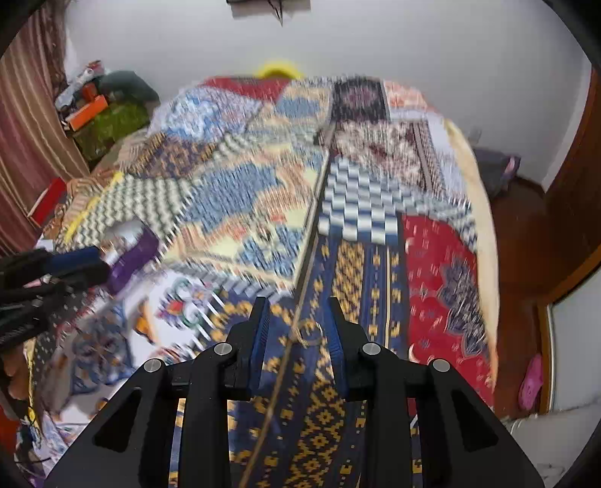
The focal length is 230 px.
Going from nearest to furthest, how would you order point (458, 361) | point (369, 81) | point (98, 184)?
point (458, 361)
point (369, 81)
point (98, 184)

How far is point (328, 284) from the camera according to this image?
19.6cm

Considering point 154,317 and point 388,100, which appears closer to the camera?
point 154,317

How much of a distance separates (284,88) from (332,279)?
628 mm

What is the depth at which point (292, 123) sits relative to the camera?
486mm

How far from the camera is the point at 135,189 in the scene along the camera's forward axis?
34.0 cm

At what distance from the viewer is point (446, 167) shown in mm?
351

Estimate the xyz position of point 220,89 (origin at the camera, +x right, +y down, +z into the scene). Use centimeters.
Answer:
(-21.1, -41.5, 50.1)

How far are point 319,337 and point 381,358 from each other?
0.323 feet

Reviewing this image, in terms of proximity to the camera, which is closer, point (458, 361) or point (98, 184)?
point (458, 361)

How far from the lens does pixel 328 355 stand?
15.4 cm

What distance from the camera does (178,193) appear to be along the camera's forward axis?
0.296 m

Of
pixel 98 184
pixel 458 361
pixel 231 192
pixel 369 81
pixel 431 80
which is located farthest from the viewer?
pixel 431 80

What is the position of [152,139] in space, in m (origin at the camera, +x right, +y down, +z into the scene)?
(-0.329, -0.238, 0.408)

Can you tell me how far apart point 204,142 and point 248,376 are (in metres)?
0.480

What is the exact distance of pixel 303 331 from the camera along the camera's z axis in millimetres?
168

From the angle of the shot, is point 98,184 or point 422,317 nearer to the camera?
point 422,317

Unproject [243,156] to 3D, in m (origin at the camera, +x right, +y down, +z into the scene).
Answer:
(-0.087, -0.136, 0.339)

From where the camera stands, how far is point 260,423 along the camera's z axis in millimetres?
116

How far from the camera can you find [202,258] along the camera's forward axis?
0.197m

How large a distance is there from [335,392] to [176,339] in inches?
4.87

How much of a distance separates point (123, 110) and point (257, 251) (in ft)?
5.461

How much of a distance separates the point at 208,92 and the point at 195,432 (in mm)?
660
